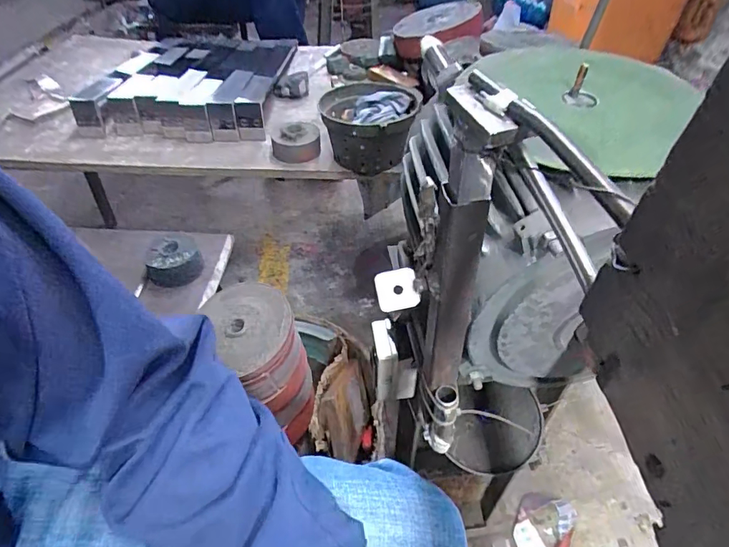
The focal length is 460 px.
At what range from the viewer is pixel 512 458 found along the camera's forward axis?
560mm

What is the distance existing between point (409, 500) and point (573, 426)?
0.991 metres

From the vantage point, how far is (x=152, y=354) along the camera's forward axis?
27.5 cm

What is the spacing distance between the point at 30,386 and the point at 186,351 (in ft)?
0.262

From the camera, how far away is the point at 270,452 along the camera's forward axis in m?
0.297

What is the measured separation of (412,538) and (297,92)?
1.051m

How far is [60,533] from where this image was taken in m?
0.326

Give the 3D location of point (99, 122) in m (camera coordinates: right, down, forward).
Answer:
(-0.546, -0.311, 0.952)

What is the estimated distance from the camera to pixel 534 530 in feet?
3.330

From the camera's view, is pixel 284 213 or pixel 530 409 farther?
pixel 284 213

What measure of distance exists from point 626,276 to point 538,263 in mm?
155

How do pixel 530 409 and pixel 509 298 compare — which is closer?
pixel 509 298

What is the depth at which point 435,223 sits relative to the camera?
289 mm

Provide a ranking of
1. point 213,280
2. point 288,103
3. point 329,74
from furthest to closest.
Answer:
point 329,74, point 288,103, point 213,280

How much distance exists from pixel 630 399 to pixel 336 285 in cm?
143.0

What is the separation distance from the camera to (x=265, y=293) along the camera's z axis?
73.6 cm

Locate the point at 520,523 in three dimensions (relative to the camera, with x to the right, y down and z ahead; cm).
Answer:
(34.8, 55.4, 102.5)

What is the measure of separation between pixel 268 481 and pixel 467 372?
0.617ft

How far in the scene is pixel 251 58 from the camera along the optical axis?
1.295 metres

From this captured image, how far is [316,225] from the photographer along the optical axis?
1.742 meters

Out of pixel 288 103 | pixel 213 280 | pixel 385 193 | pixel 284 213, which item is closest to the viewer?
pixel 213 280

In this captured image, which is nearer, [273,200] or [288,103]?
[288,103]

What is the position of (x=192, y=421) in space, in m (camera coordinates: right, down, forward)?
(-0.109, 0.094, 0.294)
